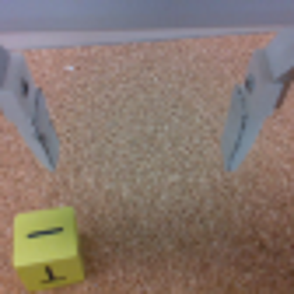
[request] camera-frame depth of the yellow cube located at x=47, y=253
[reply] approx. 20.4 cm
